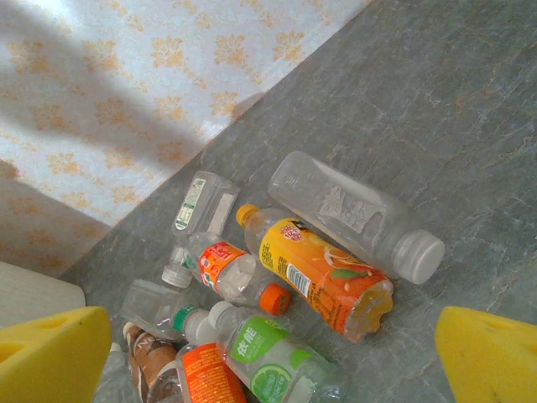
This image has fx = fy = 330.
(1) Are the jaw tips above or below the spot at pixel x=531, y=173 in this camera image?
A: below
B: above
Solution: A
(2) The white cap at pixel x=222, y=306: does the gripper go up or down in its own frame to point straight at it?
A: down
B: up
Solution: A
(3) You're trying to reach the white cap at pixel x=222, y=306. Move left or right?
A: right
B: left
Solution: B
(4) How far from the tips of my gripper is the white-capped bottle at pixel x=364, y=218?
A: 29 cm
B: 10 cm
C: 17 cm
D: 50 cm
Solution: C
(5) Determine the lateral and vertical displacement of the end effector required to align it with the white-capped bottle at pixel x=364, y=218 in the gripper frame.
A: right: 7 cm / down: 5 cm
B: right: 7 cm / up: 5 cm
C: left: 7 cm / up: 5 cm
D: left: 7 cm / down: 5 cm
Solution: A
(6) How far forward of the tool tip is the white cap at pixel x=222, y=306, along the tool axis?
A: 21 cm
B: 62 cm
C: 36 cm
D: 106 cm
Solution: A
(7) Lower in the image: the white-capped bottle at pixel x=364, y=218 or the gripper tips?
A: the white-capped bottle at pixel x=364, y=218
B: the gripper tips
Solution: B
